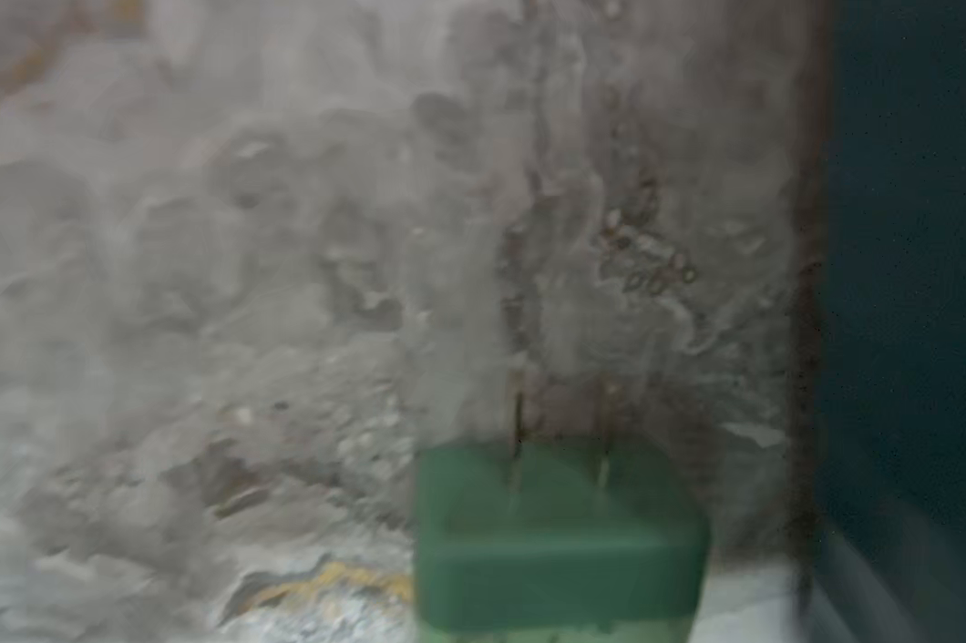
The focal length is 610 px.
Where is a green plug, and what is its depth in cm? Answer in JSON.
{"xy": [550, 603], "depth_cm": 8.2}
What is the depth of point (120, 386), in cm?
9.0
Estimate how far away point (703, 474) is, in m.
0.107
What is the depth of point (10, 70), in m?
0.073
